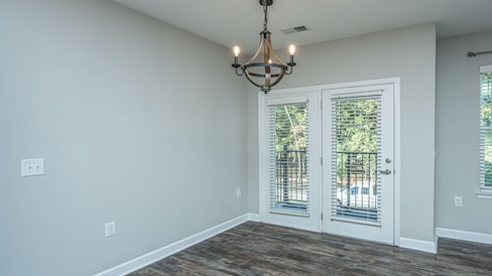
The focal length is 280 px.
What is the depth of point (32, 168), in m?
2.223
